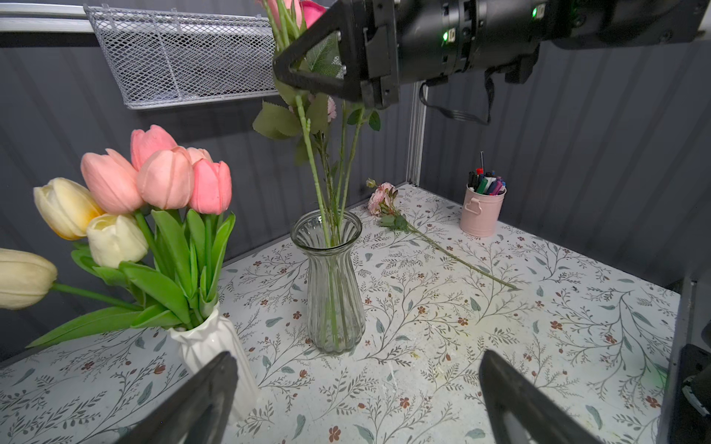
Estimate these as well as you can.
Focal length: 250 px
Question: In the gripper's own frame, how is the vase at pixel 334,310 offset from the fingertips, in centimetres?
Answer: left: 3; down: 19; forward: 21

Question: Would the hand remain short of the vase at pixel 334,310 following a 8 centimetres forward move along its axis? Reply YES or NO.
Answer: YES

